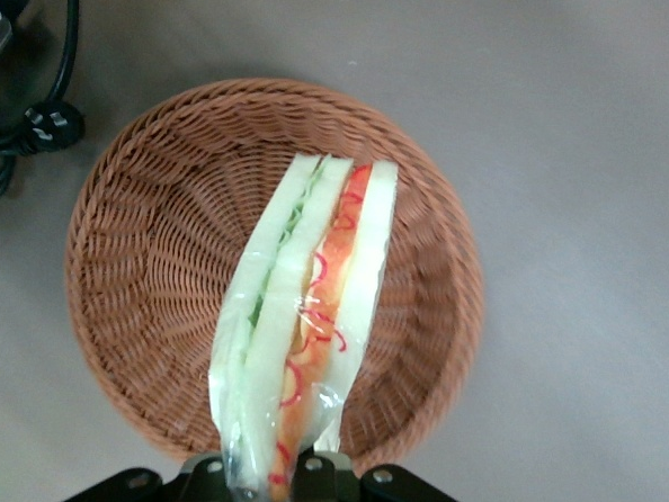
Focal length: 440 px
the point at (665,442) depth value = 13.1 inches
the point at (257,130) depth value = 12.0 inches
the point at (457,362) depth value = 11.2 inches
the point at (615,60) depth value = 11.5 inches
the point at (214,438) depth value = 13.4 inches
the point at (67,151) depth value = 13.9 inches
